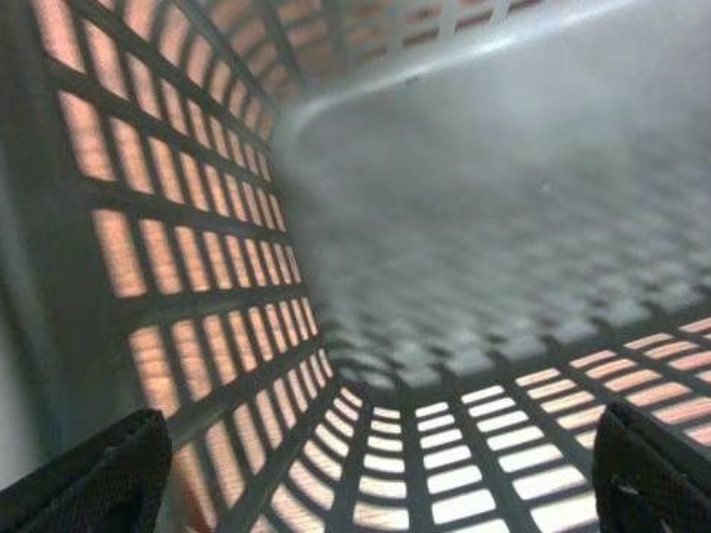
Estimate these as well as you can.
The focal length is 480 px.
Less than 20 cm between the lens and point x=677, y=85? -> Nope
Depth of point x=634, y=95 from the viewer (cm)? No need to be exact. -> 33 cm
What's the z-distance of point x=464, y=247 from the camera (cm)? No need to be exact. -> 33 cm
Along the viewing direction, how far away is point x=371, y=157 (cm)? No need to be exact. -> 33 cm
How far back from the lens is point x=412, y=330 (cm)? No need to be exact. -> 33 cm
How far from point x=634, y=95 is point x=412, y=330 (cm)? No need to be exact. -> 22 cm
